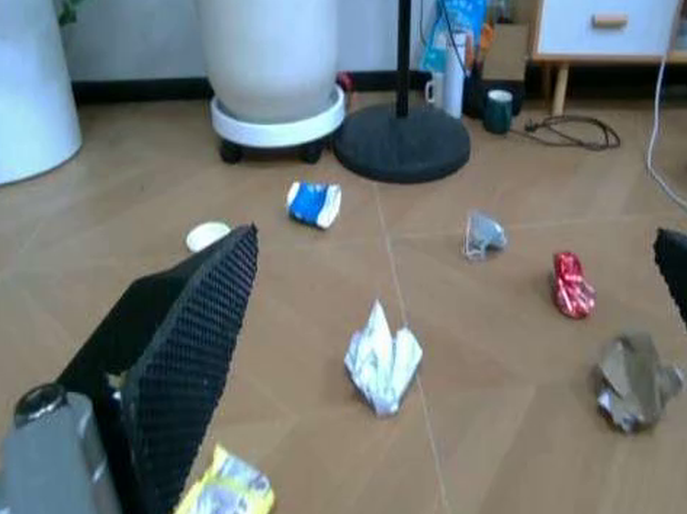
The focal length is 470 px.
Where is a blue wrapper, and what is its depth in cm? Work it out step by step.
Pixel: (312, 204)
Opposite edges: (288, 203), (339, 207)
Span in the image = √((339 - 288)² + (207 - 203)²) = 51 px
Actual span ≈ 12.0 cm
Distance from the camera = focal length × actual span / span in the image = 470 × 12.0 / 51 = 110.6 cm
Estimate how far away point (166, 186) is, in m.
1.235
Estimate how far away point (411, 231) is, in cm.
111.4
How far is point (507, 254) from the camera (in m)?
1.054
